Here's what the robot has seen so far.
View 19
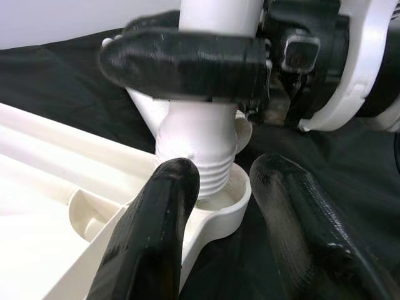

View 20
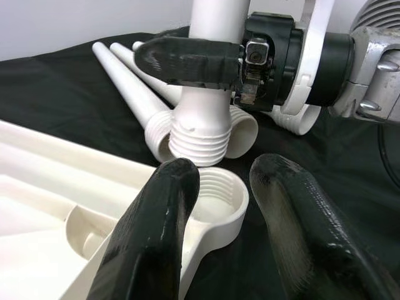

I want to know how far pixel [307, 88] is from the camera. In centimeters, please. Around 14.8 centimetres.
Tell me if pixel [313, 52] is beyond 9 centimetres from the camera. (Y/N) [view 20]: Y.
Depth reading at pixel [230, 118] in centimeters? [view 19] Around 12.8 centimetres.
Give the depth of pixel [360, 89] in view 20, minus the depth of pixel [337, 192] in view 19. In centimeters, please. -5.7 centimetres.
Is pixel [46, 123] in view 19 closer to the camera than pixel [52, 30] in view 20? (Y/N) Y.
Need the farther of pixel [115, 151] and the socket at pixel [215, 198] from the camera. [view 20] Pixel [115, 151].
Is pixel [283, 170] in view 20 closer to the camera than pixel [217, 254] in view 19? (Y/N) Y.
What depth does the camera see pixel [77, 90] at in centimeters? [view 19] Around 33.2 centimetres.
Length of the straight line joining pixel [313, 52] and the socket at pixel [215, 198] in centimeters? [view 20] Around 12.0 centimetres.
